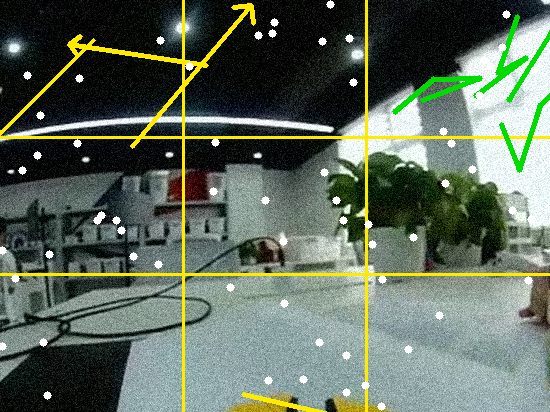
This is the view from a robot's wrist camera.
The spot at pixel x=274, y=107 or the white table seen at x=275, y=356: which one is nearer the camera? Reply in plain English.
Of the spot at pixel x=274, y=107 and the white table seen at x=275, y=356, nearest the camera position is the white table seen at x=275, y=356.
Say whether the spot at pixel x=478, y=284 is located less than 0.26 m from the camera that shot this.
No
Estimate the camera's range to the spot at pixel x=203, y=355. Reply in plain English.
In camera coordinates, the spot at pixel x=203, y=355 has a depth of 0.2 m.
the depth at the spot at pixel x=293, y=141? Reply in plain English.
The spot at pixel x=293, y=141 is at a depth of 5.2 m.
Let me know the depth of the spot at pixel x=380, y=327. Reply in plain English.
In camera coordinates, the spot at pixel x=380, y=327 has a depth of 0.3 m.
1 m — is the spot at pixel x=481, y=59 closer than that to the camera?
No
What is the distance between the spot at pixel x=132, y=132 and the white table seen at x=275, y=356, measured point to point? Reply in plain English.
The Euclidean distance from the spot at pixel x=132, y=132 to the white table seen at x=275, y=356 measures 5.0 m.
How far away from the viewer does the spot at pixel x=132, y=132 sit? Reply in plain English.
The camera sees the spot at pixel x=132, y=132 at a depth of 4.5 m.
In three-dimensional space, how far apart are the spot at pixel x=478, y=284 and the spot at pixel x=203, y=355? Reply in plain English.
Between the spot at pixel x=478, y=284 and the spot at pixel x=203, y=355, the distance is 0.5 m.
